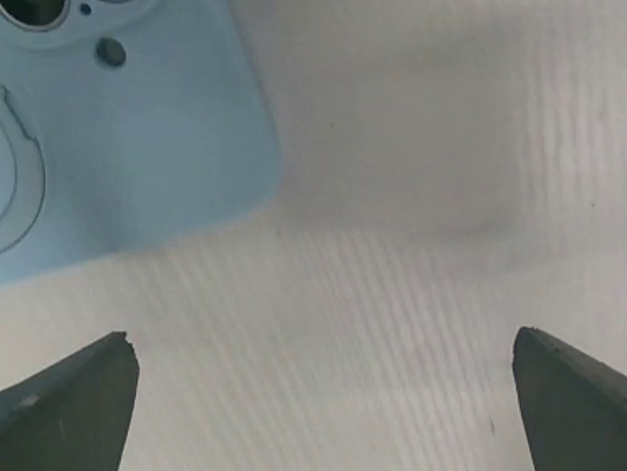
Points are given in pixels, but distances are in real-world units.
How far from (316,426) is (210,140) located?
92 mm

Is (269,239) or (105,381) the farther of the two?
(269,239)

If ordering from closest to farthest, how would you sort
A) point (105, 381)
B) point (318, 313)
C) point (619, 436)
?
point (619, 436)
point (105, 381)
point (318, 313)

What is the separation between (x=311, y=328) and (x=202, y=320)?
2.9 centimetres

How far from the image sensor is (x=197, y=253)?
0.544ft

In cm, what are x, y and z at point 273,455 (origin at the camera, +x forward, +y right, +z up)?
(20.0, -1.2, -6.8)

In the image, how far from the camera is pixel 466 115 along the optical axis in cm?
14.5

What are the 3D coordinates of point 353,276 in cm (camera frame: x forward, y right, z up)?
(16.7, 1.0, -1.1)

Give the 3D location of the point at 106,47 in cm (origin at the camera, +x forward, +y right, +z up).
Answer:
(14.1, -4.4, 3.9)

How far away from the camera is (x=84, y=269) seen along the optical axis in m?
0.170

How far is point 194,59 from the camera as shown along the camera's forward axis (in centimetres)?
14.2

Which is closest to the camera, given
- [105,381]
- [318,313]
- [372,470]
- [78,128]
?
[105,381]

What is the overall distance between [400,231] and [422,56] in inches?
1.66

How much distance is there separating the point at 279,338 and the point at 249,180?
47 mm

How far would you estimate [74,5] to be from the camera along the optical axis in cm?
13.7

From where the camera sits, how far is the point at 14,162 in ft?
0.512

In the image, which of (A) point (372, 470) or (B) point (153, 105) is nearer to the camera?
(B) point (153, 105)

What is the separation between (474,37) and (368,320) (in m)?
0.075

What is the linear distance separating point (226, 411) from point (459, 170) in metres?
0.098

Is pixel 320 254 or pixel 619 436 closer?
pixel 619 436

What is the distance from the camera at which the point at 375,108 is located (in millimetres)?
146

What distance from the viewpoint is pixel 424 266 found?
0.165 m

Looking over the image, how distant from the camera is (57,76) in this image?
14.6cm
